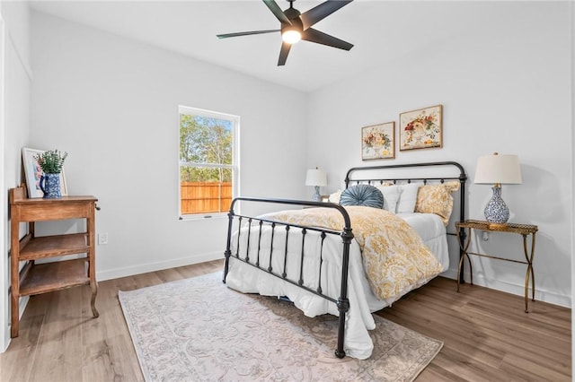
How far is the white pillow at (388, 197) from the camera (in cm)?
318.4
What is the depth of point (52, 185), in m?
2.189
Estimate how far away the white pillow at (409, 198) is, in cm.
310.5
